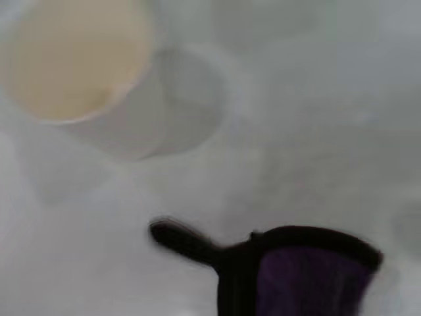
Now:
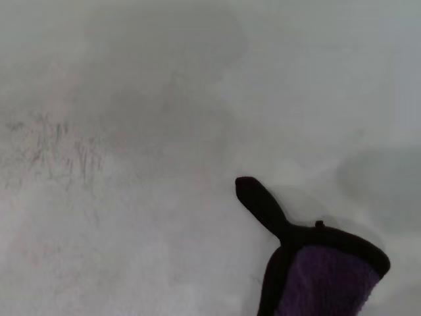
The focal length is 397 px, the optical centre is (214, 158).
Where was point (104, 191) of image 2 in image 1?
out of view
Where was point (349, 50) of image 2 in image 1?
out of view
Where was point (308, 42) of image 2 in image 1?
out of view
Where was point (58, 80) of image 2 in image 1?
out of view
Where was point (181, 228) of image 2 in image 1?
out of view
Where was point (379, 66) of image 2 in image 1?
out of view
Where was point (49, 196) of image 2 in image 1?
out of view
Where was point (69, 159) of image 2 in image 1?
out of view
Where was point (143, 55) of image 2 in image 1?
out of view
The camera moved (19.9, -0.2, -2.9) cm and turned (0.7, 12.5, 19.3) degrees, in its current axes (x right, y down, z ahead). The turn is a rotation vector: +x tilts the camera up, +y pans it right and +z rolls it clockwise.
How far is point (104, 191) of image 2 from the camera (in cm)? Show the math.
In image 1: out of view, so can't triangulate
Depth by eye ~ 25.4 cm
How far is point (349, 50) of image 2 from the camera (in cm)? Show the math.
In image 1: out of view, so can't triangulate
Depth by eye ~ 27.5 cm
